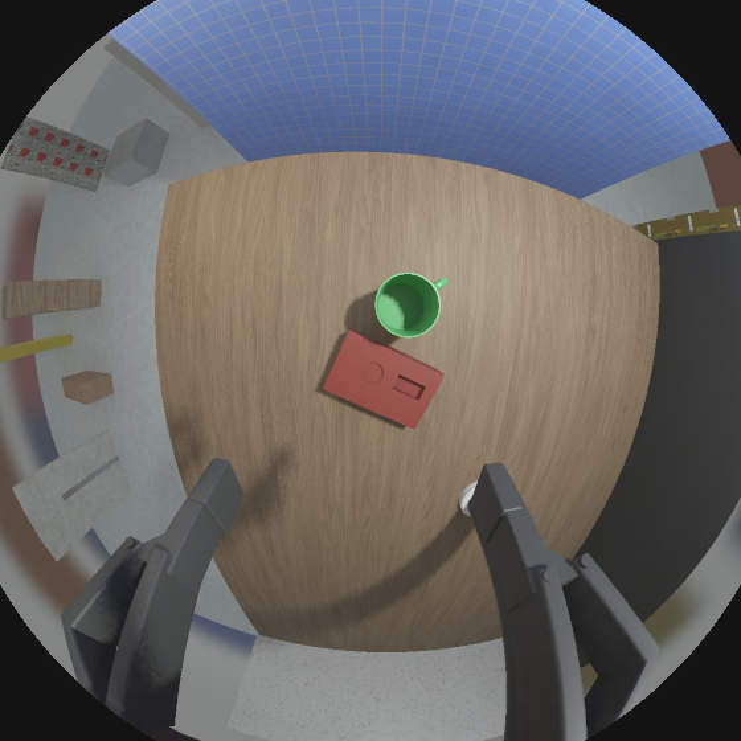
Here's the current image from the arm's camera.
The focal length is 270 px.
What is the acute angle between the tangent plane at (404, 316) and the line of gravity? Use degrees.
Approx. 90°

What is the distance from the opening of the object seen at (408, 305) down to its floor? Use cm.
Approx. 9.3 centimeters

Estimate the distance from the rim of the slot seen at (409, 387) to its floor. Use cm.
Approx. 1.5 centimeters

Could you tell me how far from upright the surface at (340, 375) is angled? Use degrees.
Approx. 90°

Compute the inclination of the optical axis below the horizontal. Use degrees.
Approx. 77°

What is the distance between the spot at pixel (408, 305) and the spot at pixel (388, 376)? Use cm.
Approx. 11.5 centimeters

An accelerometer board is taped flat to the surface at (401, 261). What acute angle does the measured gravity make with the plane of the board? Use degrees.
Approx. 90°

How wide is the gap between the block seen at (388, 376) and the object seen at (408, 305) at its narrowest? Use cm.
Approx. 2.5 centimeters

